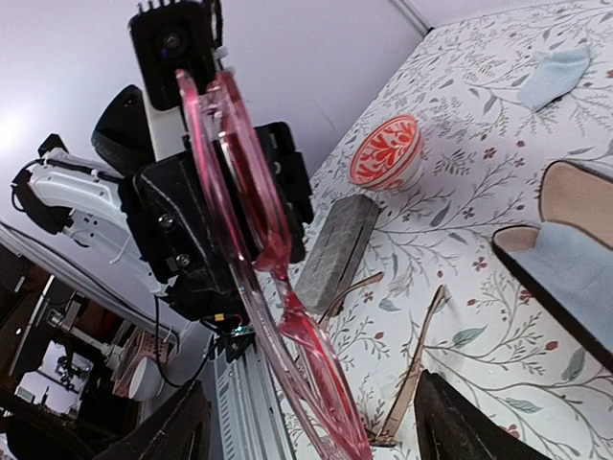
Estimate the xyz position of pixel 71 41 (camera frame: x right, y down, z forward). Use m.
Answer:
(-0.502, -0.395, 0.487)

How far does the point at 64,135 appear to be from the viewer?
0.554m

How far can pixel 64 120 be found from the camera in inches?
21.43

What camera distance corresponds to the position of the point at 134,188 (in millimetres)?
153

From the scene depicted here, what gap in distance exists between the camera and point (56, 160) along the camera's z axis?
31.1 centimetres

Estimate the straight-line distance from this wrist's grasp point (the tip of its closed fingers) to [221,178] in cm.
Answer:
7.2

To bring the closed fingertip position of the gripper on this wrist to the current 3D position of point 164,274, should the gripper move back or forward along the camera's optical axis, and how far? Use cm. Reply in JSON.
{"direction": "forward", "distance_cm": 7.6}

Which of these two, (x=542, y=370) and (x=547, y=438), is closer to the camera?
(x=547, y=438)

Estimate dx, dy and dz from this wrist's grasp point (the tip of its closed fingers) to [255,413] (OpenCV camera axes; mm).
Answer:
(-70, 190, 284)

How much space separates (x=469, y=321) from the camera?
0.237 meters

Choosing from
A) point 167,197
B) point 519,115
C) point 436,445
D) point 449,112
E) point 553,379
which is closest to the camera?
point 436,445

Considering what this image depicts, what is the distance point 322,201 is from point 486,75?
1.134ft

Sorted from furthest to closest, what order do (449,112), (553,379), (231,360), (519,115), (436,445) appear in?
(231,360) > (449,112) > (519,115) > (553,379) > (436,445)

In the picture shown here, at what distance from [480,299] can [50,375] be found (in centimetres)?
413.3

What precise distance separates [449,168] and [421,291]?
156mm

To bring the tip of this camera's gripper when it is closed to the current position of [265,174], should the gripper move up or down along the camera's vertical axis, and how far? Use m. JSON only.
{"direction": "up", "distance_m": 0.067}

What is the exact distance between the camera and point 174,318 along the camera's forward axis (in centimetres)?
78.5

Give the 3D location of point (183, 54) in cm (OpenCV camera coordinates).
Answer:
(-5.6, -7.8, 12.6)

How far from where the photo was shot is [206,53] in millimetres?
129

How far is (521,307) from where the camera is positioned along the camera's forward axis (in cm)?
20.5

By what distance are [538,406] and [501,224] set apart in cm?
16.2

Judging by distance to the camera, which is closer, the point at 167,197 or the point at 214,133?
the point at 214,133

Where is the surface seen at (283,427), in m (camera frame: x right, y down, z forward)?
(-0.029, 0.229, 0.326)

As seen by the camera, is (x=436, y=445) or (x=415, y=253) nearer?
(x=436, y=445)

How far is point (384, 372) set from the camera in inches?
10.77

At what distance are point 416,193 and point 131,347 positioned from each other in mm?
934

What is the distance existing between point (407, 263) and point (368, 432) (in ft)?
0.575
